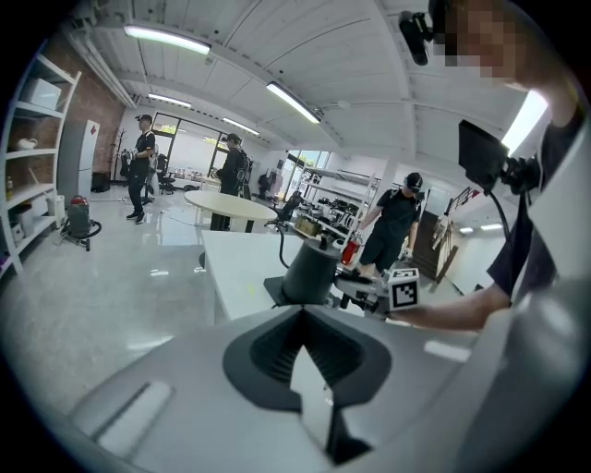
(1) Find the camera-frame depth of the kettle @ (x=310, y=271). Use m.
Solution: 0.31 m, roughly.
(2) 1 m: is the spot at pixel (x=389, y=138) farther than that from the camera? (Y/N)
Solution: Y
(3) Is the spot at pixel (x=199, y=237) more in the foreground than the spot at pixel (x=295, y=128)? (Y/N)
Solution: Y
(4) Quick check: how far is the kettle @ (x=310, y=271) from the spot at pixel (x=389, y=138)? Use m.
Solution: About 3.42 m.
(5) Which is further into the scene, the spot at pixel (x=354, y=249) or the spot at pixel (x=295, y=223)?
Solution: The spot at pixel (x=295, y=223) is further away.
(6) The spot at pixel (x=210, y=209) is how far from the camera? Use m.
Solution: Approximately 0.95 m.
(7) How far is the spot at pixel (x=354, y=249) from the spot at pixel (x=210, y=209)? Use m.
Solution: I get 2.65 m.
